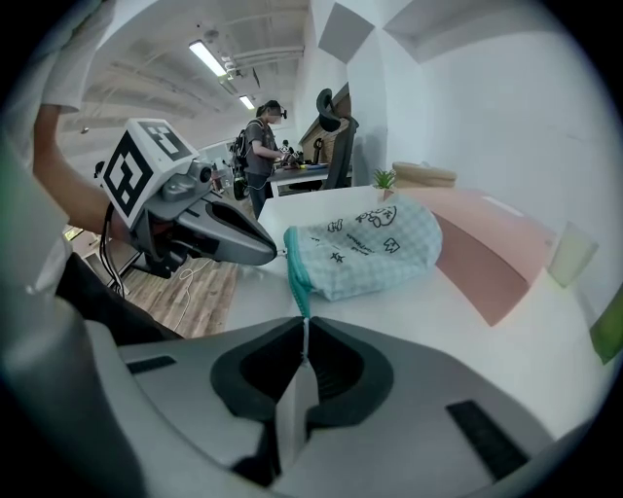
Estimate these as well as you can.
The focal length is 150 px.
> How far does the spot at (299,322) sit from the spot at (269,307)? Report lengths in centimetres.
My estimate is 5.4 centimetres.
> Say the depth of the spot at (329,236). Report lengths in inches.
The spot at (329,236) sits about 7.6 inches away.
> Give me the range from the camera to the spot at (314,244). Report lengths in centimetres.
Approximately 18.3 centimetres.
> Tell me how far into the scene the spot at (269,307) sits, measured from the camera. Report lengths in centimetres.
Around 13.9 centimetres.
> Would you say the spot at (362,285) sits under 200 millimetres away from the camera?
Yes
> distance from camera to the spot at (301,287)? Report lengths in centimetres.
Roughly 14.4 centimetres.
